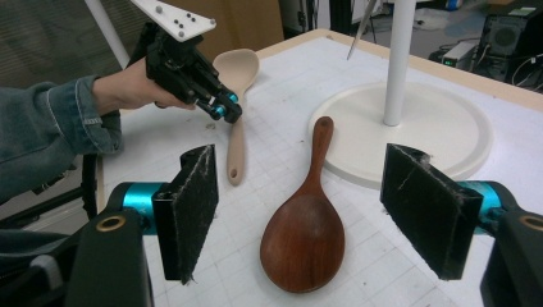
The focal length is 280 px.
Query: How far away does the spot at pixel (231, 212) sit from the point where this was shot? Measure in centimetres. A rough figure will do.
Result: The spot at pixel (231, 212) sits about 30 cm away.
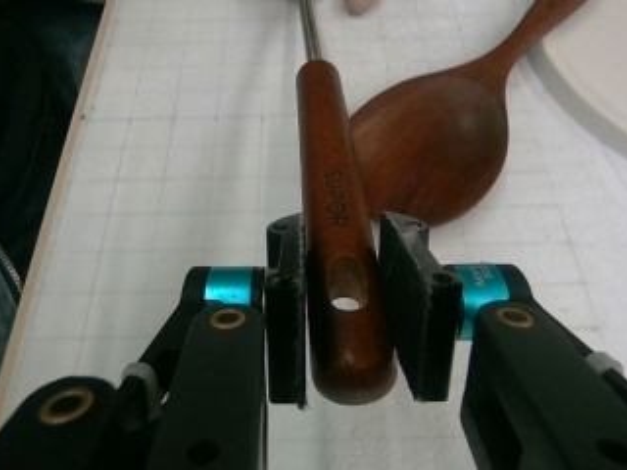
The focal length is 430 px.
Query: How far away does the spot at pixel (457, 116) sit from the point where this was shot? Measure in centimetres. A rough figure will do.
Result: The spot at pixel (457, 116) sits about 21 cm away.
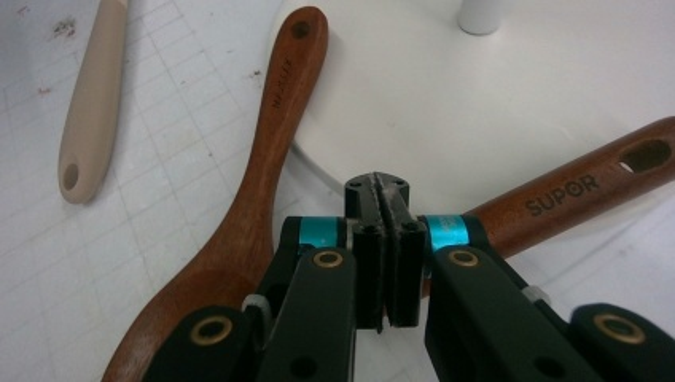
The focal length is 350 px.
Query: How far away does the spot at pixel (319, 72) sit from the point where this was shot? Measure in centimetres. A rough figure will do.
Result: The spot at pixel (319, 72) sits about 16 cm away.
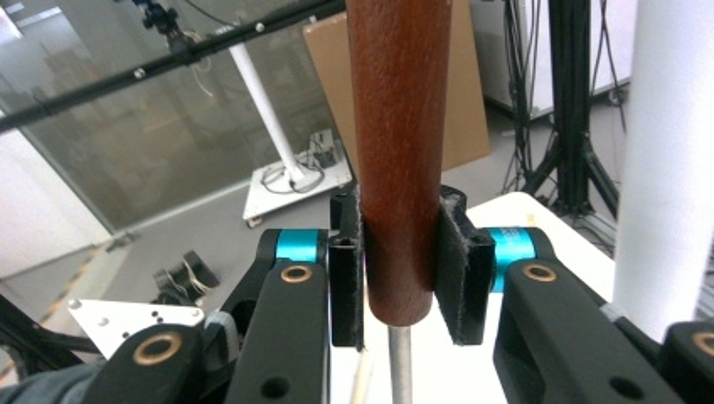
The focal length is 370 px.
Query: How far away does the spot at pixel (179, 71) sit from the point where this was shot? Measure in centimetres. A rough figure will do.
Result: The spot at pixel (179, 71) sits about 228 cm away.
